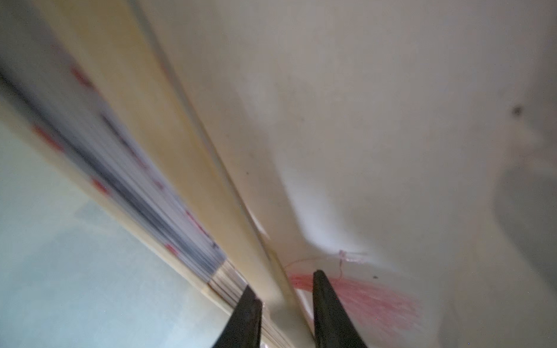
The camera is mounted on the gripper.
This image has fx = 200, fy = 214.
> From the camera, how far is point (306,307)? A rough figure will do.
6 inches.
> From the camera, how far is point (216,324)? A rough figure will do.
7 inches.
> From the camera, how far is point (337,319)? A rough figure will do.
3 inches.
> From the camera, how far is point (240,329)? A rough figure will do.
3 inches.
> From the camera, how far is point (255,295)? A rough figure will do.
3 inches.
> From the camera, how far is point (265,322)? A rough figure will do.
5 inches.
